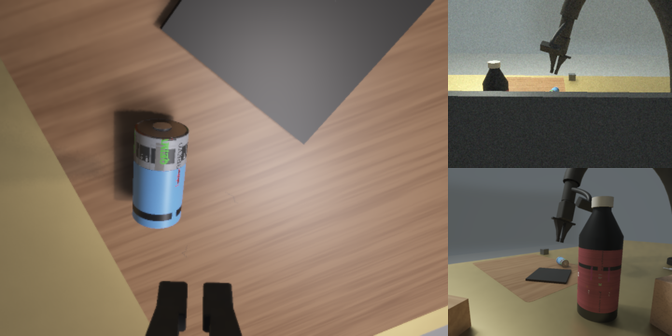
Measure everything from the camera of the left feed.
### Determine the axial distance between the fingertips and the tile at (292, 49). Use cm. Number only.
9.1

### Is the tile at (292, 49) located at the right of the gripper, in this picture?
yes

